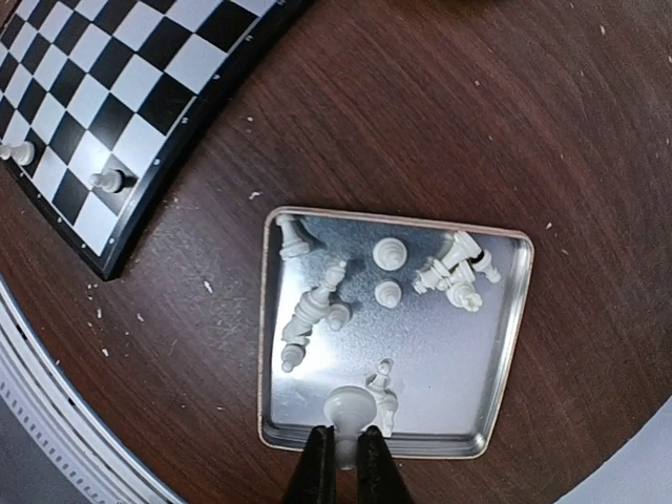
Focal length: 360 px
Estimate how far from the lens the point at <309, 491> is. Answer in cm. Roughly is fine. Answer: 6 cm.
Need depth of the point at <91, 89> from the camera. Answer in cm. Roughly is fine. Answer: 19 cm.
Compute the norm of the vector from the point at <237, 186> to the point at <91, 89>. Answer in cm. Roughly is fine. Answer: 14 cm.
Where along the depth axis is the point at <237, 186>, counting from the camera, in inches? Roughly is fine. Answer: 9 in.
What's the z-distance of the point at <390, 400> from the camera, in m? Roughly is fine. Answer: 0.22 m.
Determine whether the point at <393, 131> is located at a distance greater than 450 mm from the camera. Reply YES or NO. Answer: NO.
